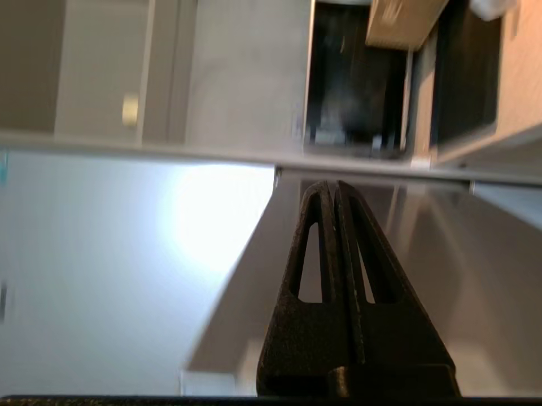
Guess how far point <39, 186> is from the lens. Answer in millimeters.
Depth: 748 mm.
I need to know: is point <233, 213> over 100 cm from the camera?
No.
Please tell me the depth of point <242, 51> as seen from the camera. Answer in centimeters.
135.9 cm, roughly.
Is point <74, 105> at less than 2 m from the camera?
Yes.
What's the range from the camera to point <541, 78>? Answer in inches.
Somewhere near 16.5 in.
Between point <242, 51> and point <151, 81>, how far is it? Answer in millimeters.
Best guess: 409 mm.
